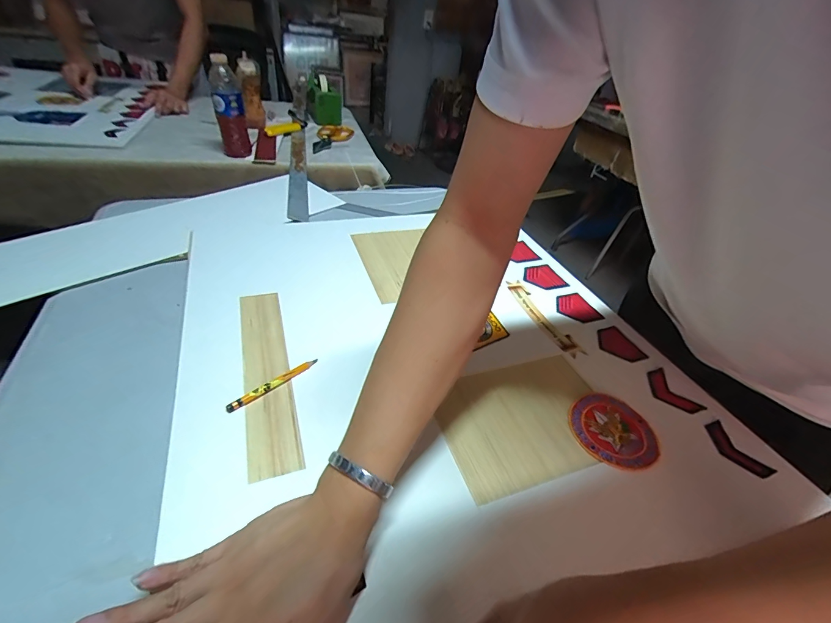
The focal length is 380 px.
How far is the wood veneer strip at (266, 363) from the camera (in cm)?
43.1
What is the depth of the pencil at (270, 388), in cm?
41.1
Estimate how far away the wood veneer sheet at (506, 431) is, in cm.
41.6
